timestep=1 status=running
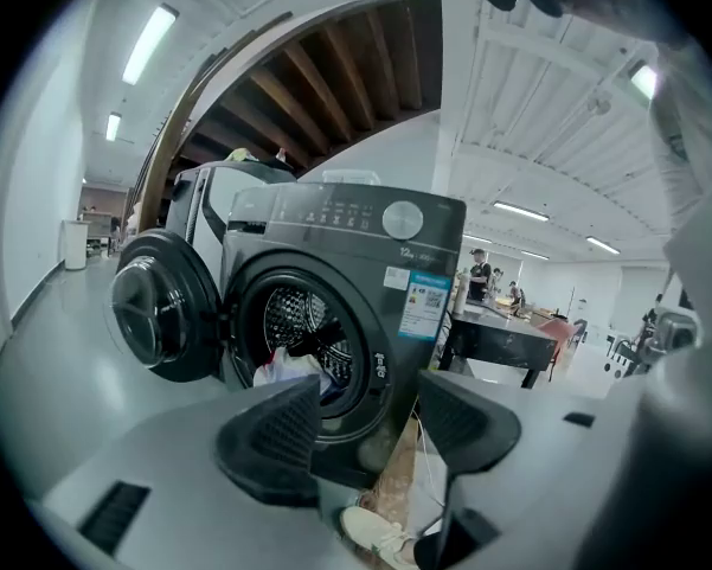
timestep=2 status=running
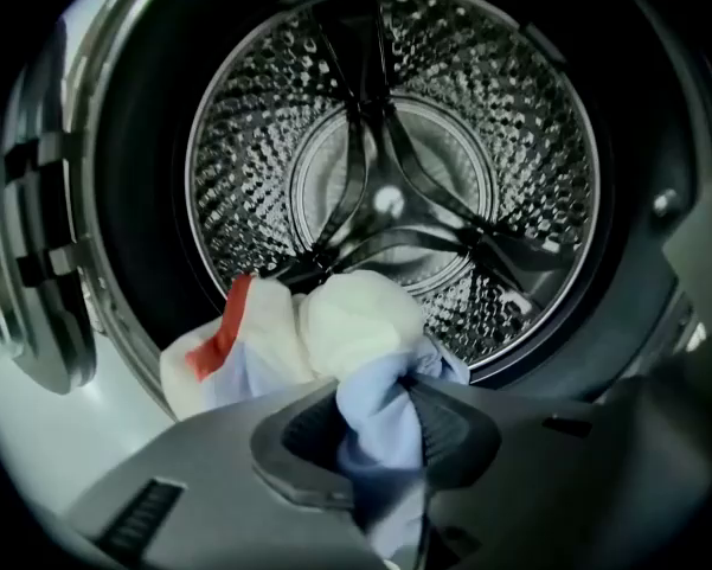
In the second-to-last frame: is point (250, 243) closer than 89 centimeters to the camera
yes
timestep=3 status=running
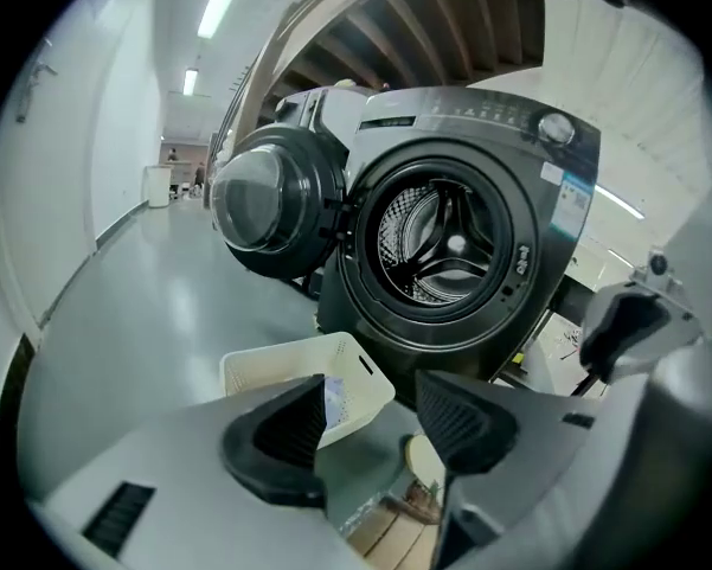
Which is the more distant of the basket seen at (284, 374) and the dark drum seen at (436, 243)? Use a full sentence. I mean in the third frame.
Of the basket seen at (284, 374) and the dark drum seen at (436, 243), the more remote from the camera is the dark drum.
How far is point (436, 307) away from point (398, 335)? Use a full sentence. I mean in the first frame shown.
The distance of point (436, 307) from point (398, 335) is about 8.0 centimeters.
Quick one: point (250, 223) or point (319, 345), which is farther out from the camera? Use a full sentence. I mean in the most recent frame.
Between point (250, 223) and point (319, 345), the one that lies farther from the camera is point (319, 345).
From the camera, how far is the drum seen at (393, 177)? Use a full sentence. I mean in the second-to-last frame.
The depth at the drum seen at (393, 177) is 37.9 centimeters.
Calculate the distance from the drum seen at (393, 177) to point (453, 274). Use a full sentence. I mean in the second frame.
The drum seen at (393, 177) and point (453, 274) sit about 28.7 centimeters from each other.
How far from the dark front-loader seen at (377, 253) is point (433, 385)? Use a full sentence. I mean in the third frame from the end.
The segment joining point (433, 385) and the dark front-loader seen at (377, 253) has a length of 23.9 centimeters.
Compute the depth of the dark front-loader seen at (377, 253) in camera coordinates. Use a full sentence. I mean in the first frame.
The estimated depth of the dark front-loader seen at (377, 253) from the camera is 29.2 centimeters.
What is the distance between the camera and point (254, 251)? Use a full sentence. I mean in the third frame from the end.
Point (254, 251) appears at a camera distance of 38.6 centimeters.
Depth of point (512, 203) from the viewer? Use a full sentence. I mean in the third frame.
The distance from the camera to point (512, 203) is 24.0 centimeters.
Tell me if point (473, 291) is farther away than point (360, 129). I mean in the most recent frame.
no
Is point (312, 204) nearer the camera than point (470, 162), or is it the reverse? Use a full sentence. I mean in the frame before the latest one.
For point (312, 204) versus point (470, 162), closer to the camera is point (470, 162).
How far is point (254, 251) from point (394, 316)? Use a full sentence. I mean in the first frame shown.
Going straight from point (254, 251) to point (394, 316) covers 34.1 centimeters.
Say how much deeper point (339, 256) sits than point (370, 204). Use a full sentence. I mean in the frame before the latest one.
The depth offset of point (339, 256) relative to point (370, 204) is 7.0 centimeters.
